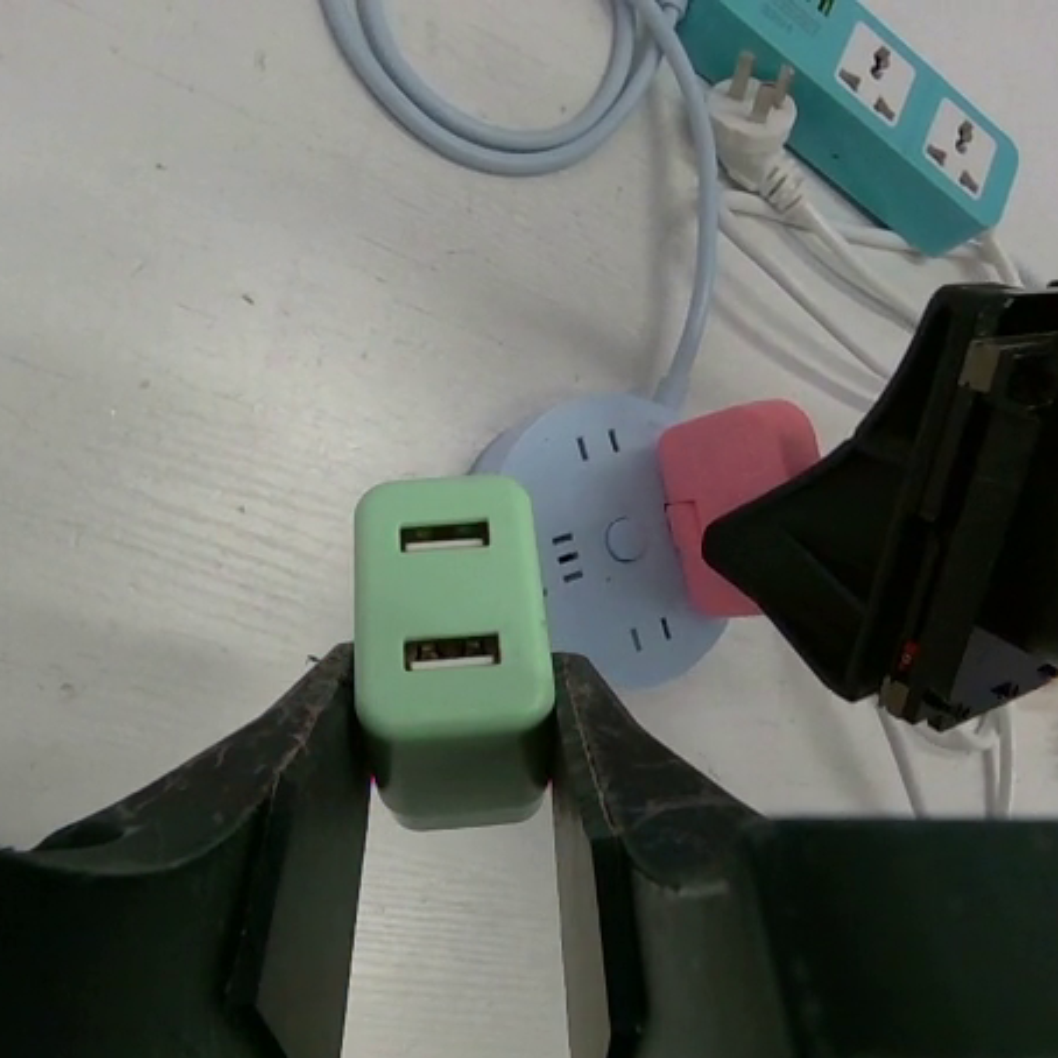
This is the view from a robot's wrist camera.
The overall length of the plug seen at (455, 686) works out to 5.3 cm.
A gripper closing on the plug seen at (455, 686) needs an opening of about 2.5 cm.
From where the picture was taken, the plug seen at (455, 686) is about 11.6 cm away.
